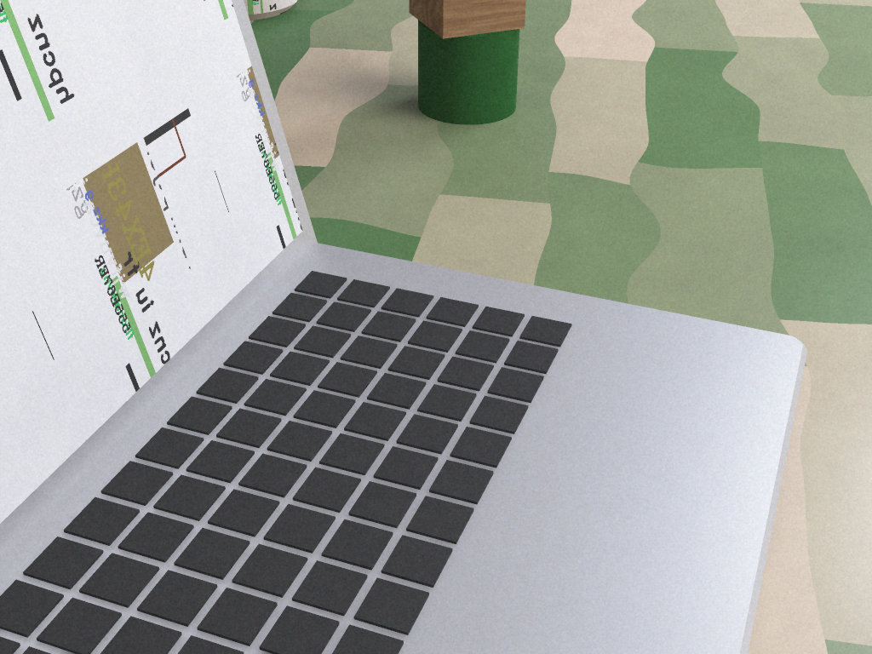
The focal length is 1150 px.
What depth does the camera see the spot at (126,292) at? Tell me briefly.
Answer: Roughly 38.7cm.
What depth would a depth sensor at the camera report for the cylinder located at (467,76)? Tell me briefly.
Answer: Around 62.7cm.
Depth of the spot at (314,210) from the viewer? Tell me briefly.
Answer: Somewhere near 55.2cm.
